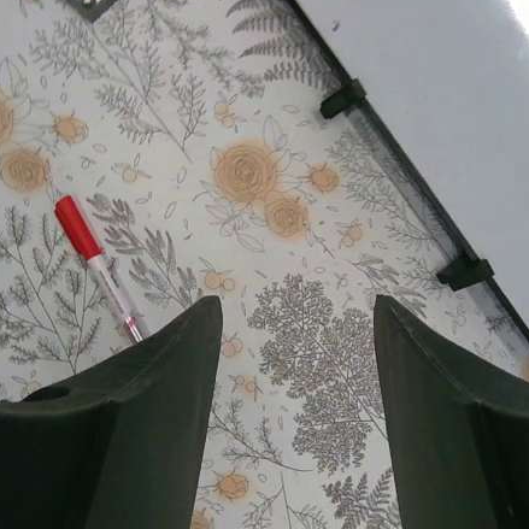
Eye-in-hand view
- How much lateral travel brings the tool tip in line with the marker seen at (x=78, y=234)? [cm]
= 14.1 left
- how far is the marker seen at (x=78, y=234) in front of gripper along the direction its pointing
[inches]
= 4.5
